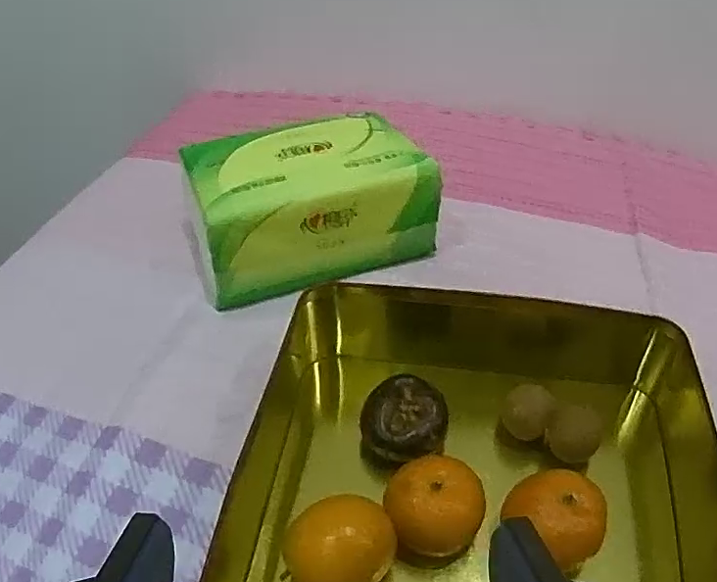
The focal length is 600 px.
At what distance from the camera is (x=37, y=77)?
0.64 m

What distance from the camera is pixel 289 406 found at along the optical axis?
246 mm

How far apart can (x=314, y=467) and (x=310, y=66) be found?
0.41m

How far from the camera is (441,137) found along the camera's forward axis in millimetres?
486

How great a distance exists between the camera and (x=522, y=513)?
0.20 meters

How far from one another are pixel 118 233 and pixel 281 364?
221 mm

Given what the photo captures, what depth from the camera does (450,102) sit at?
1.726 feet

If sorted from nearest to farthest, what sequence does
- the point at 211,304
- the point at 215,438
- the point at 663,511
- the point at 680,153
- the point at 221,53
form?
the point at 663,511 → the point at 215,438 → the point at 211,304 → the point at 680,153 → the point at 221,53

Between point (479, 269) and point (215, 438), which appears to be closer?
point (215, 438)

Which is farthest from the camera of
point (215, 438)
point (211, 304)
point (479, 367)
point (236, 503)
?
point (211, 304)

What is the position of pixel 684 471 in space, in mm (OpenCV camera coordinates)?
(139, 72, 220)

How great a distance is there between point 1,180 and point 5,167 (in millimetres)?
34

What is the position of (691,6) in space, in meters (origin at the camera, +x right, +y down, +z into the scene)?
(0.267, -0.237, 0.395)

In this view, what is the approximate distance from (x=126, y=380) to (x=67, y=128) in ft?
1.72

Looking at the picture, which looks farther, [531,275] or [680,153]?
[680,153]

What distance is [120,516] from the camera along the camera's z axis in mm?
227

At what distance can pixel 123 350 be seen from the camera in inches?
12.00

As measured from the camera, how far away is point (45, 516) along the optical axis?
0.741ft

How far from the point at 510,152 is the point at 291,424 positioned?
0.31 metres

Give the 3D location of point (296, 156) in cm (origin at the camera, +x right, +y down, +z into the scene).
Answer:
(-3.4, -7.5, 32.8)

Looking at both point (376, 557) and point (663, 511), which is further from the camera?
point (663, 511)

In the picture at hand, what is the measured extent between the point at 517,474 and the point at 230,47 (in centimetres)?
48.5

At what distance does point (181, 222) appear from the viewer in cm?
40.0
